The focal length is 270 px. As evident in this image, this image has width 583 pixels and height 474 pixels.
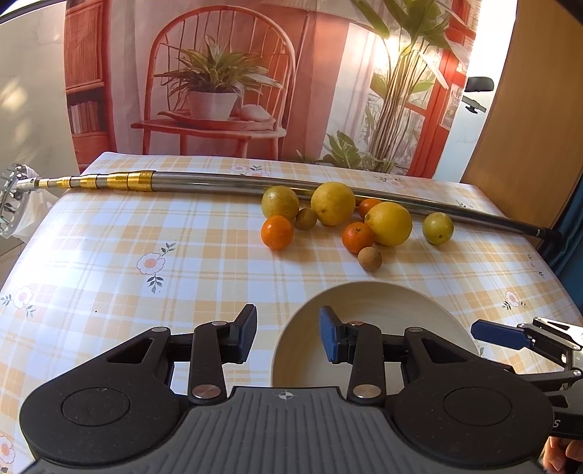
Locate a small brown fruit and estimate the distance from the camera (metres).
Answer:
(370,258), 0.289 metres

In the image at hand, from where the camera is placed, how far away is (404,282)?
297 mm

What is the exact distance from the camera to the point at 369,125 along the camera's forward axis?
702mm

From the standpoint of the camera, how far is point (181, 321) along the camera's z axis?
0.22m

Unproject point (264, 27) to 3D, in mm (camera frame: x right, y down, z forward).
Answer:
(-54, -544, 515)

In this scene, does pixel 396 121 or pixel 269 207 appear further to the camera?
pixel 396 121

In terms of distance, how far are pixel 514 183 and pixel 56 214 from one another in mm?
969

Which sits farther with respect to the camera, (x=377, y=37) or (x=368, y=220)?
(x=377, y=37)

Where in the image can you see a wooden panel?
(528, 109)

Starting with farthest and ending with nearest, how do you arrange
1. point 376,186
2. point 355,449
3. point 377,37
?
1. point 377,37
2. point 376,186
3. point 355,449

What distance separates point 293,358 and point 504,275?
371 mm

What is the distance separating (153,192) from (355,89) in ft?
1.91

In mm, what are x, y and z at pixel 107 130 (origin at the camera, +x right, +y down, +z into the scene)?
(-558, -361, 661)

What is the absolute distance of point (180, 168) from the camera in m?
0.42

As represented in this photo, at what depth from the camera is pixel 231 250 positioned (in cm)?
29.6

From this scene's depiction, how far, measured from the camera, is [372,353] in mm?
79

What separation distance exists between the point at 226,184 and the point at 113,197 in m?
0.17

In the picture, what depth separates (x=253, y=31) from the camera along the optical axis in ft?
1.72

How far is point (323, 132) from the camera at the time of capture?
0.73m

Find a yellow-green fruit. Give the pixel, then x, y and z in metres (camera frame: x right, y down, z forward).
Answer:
(438, 228), at (0.211, -0.025, 0.337)
